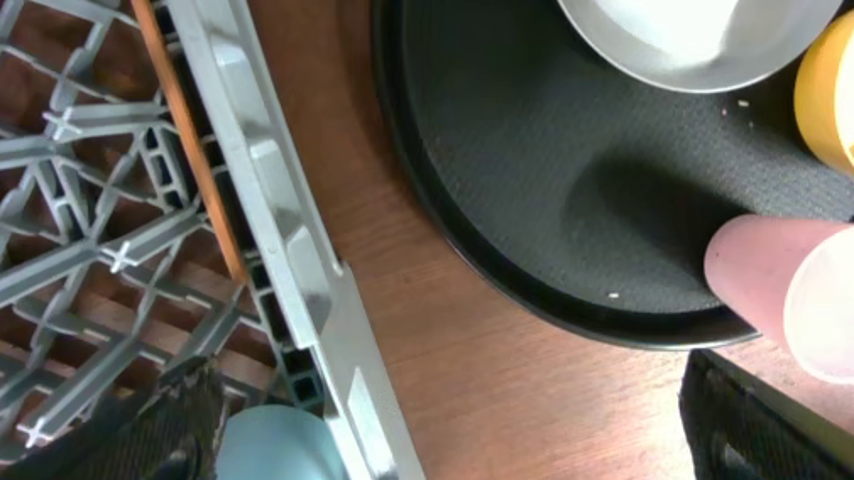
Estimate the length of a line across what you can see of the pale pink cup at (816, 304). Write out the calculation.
Actual size: about 7.1 cm
Edges: (811, 371), (824, 222)
Size in the image = sqrt((824 - 811)^2 + (371 - 222)^2) = 150 px
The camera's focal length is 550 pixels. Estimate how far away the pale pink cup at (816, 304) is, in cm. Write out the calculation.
Distance from the camera = focal length * actual size / size in the image = 550 * 7.1 / 150 = 26.0 cm
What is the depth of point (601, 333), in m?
0.313
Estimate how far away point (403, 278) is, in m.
0.314
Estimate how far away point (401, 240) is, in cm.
31.1
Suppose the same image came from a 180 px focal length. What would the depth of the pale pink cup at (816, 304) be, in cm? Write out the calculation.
Distance from the camera = focal length * actual size / size in the image = 180 * 7.1 / 150 = 8.5 cm
